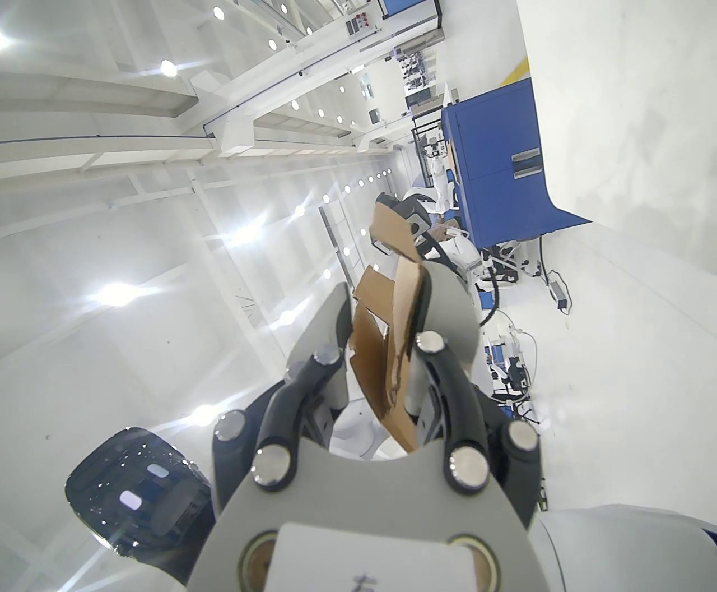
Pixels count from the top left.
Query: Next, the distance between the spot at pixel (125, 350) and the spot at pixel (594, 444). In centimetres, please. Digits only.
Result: 463.7
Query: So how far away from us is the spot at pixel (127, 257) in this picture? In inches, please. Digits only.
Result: 121.3
